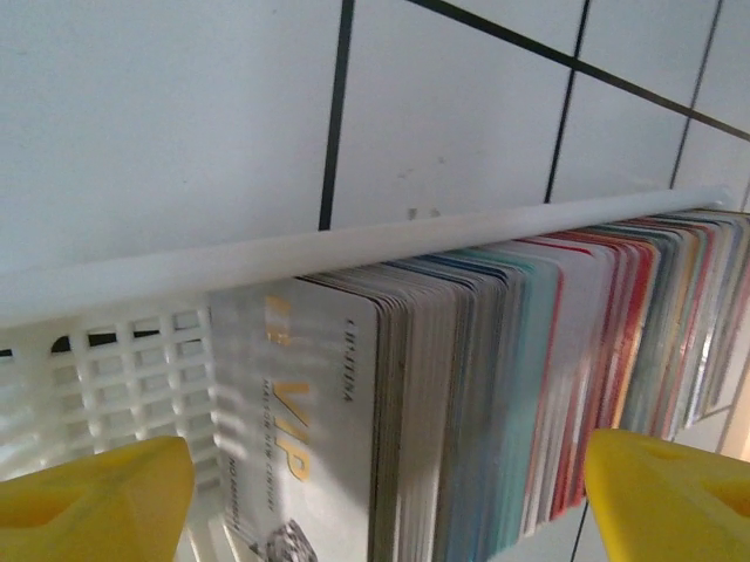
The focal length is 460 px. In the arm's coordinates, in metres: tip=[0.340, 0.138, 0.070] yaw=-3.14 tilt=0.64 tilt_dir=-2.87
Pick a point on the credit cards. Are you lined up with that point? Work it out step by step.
Credit cards: pixel (492, 388)
Spot straight below the gripper: (384, 456)
Error right in the image ~ 0.030 m
Error up in the image ~ 0.006 m
Image right, in the arm's axes = (cos(yaw), sin(yaw)) = (cos(-3.14), sin(-3.14)) = (-1.000, -0.002)
Image up, in the arm's axes = (-sin(yaw), cos(yaw)) = (0.002, -1.000)
Move = error right * image right + error up * image up = 0.030 * (-1.000, -0.002) + 0.006 * (0.002, -1.000) = (-0.030, -0.006) m
New position = tip + move = (0.340, 0.138) + (-0.030, -0.006) = (0.310, 0.132) m
Length of the move = sqrt((-0.030)**2 + (-0.006)**2) = 0.031 m
Lined up (within 0.02 m)? 0.031 >= 0.02, so no
